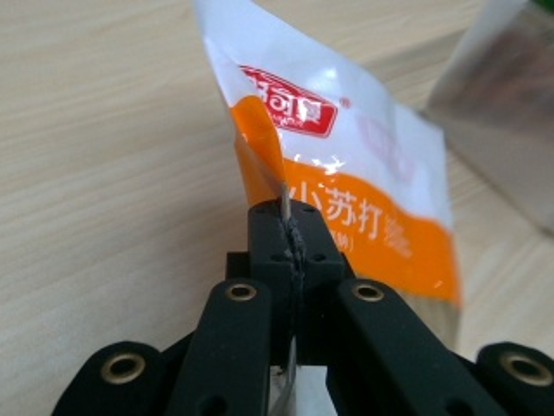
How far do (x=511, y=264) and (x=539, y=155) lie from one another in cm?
6.3

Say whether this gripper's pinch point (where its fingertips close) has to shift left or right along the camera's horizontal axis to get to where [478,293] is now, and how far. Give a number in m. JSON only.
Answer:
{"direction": "right", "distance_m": 0.105}

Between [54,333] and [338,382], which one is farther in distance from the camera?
[54,333]

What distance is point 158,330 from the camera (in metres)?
0.157

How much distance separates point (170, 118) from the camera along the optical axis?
221 mm

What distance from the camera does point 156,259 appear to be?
0.567 feet

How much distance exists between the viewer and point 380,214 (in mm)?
167

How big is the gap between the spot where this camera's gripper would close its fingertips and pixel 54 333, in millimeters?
106

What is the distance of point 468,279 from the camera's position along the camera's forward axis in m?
0.209

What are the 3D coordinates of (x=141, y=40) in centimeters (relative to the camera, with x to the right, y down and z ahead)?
(-9.4, -11.5, 25.2)

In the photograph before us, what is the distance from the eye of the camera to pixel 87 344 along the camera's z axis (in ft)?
0.482

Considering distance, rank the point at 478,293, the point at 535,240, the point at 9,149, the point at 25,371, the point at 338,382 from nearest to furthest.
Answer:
the point at 338,382 < the point at 25,371 < the point at 9,149 < the point at 478,293 < the point at 535,240

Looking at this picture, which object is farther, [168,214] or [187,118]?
[187,118]

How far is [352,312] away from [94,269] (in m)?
0.135

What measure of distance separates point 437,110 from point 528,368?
8.89 inches

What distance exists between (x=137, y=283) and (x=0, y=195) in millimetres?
81

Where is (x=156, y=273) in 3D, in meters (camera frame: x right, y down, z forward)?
(-0.056, 0.030, 0.169)

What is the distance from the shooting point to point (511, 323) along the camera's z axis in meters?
0.202

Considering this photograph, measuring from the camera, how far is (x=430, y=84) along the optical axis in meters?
0.301

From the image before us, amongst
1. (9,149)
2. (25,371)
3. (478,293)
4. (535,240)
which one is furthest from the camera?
(535,240)

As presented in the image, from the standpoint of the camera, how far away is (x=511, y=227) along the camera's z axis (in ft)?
0.781

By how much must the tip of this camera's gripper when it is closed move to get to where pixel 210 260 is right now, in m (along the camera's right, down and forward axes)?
(-0.033, 0.018, 0.066)

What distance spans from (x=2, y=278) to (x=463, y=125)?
0.872 ft

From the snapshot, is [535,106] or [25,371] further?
[535,106]

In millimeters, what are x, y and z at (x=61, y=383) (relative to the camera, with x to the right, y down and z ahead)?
(-83, 68, 137)

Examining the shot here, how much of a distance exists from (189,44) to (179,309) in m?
0.189

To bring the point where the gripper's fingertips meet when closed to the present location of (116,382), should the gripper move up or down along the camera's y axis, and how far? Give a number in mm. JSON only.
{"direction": "down", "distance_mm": 17}
